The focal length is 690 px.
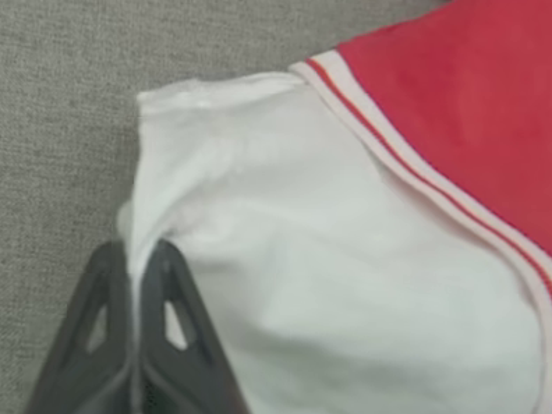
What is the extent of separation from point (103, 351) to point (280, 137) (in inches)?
3.59

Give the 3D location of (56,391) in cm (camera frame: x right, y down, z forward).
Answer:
(-2.4, 2.0, 7.1)

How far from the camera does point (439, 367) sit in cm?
15.0

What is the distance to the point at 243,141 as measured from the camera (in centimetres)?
15.1

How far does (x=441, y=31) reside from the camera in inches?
8.87

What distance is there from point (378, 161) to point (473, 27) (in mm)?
73

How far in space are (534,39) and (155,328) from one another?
0.623ft

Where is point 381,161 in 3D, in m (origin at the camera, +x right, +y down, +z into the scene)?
(0.025, -0.011, 0.180)

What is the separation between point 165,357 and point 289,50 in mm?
168

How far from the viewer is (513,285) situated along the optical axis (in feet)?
0.54

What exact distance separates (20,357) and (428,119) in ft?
0.43

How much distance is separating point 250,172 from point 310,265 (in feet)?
0.08

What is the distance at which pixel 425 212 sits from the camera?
173 mm

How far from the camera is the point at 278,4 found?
23.8 centimetres

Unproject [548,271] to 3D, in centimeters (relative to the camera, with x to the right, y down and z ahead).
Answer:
(6.0, 1.5, 17.2)

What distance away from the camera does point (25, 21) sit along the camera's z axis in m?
0.20

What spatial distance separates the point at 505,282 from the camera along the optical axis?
0.539 feet

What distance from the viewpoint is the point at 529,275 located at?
16.8 centimetres
